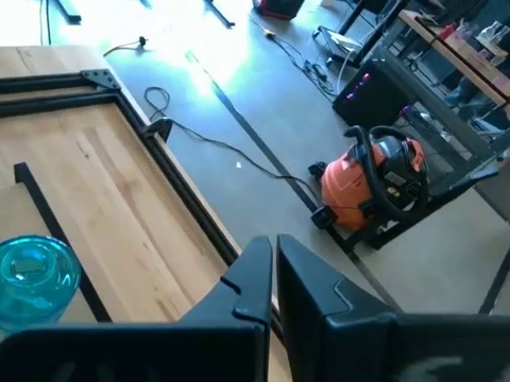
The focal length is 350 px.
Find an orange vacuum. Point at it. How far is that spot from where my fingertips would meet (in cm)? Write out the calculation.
Where the fingertips would meet: pixel (274, 249), depth ≈ 10.9 cm
Orange vacuum: pixel (374, 180), depth ≈ 173.1 cm
Forward = object depth - fingertip depth = 173.1 - 10.9 = 162.2 cm
Right of the fingertips ≈ 66.4 cm
Down from the fingertips ≈ -6.8 cm
Straight-line distance = sqrt(forward^2 + right^2 + down^2) = sqrt(162.2^2 + 66.4^2 + (-6.8)^2) = 175.4 cm
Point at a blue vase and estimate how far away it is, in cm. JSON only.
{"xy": [27, 272], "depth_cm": 24.4}
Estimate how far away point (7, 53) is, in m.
0.662
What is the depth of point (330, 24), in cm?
421.5
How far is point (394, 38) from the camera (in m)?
2.916
